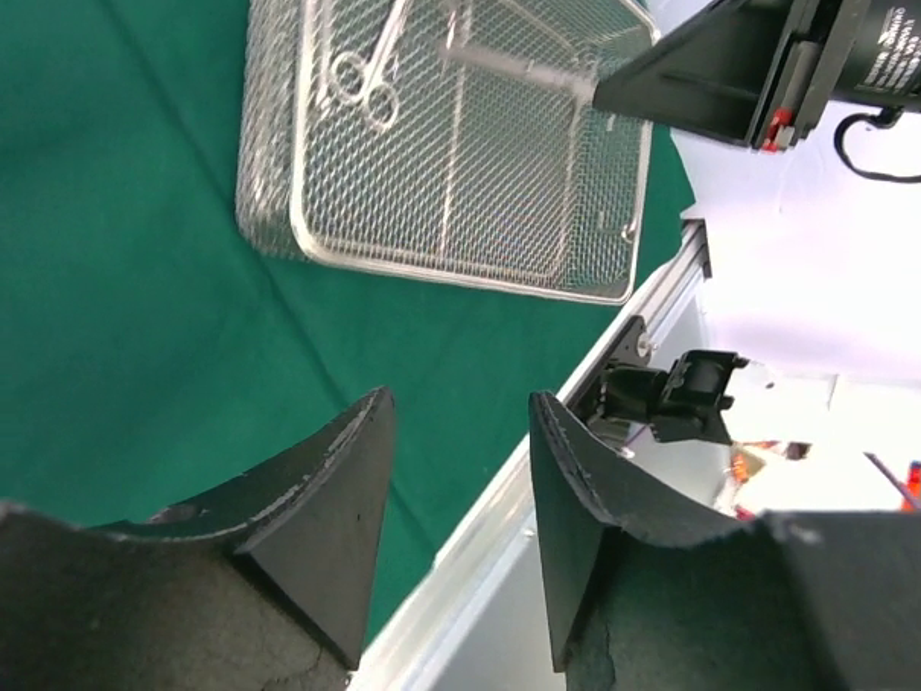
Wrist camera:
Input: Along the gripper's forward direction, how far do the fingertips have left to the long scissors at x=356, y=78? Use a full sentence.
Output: The fingertips would draw even with the long scissors at x=356, y=78 after a forward move of 10.7 in.
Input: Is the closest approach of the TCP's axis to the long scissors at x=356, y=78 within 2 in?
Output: no
